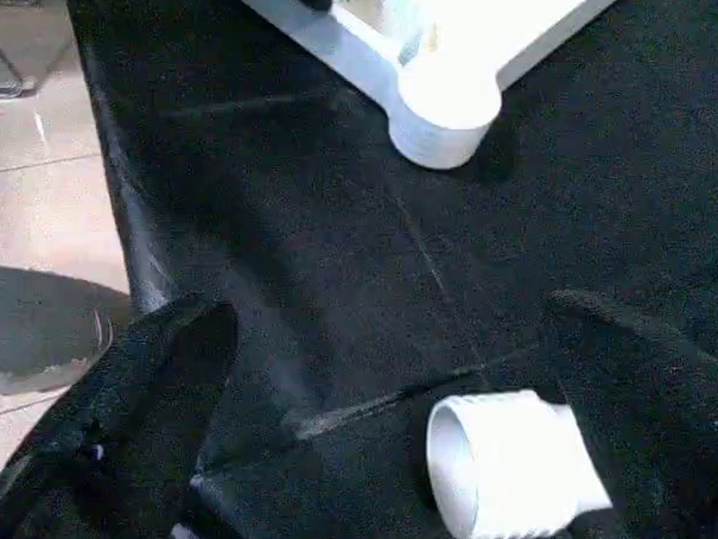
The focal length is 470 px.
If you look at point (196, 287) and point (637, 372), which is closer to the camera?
point (637, 372)

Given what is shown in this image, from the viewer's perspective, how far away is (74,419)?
0.200 feet

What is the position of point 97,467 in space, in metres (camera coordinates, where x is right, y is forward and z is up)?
(-0.033, 0.058, -0.025)

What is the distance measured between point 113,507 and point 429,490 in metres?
0.146

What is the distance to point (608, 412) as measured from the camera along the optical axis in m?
0.079

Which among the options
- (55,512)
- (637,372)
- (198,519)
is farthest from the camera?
(198,519)

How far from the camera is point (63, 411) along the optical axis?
0.207 ft

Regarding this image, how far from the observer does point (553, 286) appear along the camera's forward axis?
0.234 meters

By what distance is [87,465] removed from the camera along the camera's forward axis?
0.057 meters

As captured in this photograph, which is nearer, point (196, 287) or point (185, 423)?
point (185, 423)

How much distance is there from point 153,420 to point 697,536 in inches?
2.99

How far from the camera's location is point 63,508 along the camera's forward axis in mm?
54

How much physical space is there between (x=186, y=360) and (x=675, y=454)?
75 mm

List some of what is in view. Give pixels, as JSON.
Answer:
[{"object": "leg", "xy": [510, 465]}]

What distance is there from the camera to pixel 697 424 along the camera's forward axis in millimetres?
63

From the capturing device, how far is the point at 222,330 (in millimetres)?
90

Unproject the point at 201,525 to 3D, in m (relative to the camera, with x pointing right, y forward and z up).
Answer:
(-0.057, 0.167, -0.093)

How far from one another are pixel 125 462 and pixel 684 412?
3.03 inches
